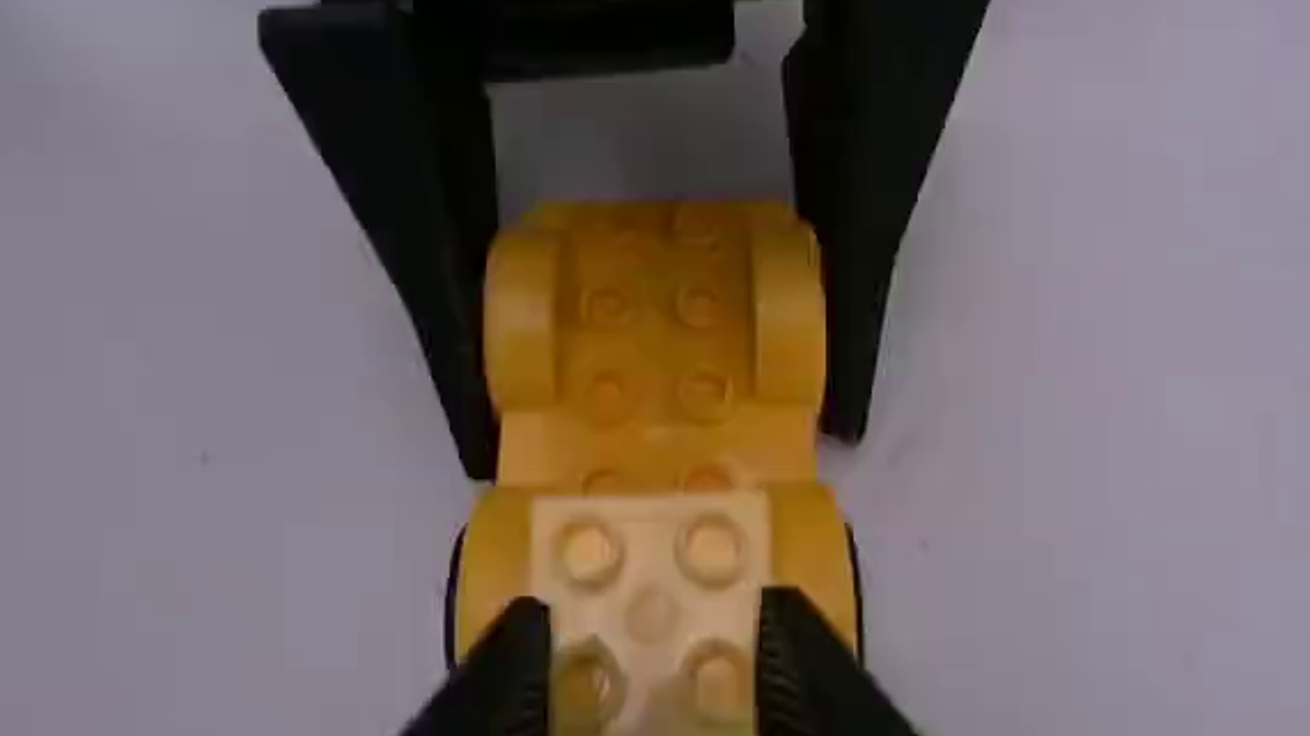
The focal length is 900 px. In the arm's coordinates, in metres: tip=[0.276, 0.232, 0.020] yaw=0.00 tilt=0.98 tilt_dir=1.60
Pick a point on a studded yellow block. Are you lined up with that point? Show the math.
Studded yellow block: at (655, 331)
Where the gripper would land, going straight down: (669, 673)
Offset right in the picture ≈ -0.002 m
Offset up in the picture ≈ 0.056 m
Picture right, in the arm's axes = (cos(yaw), sin(yaw)) = (cos(0.00), sin(0.00)) = (1.000, 0.000)
Picture up, in the arm's axes = (-sin(yaw), cos(yaw)) = (0.000, 1.000)
Move = offset right · picture right + offset up · picture up = -0.002 · (1.000, 0.000) + 0.056 · (0.000, 1.000) = (-0.002, 0.056) m
Target = tip + move = (0.276, 0.232) + (-0.002, 0.056) = (0.274, 0.288) m
Length of the move = √((-0.002)² + 0.056²) = 0.056 m
Lined up (within 0.02 m)? 0.056 ≥ 0.02, so no
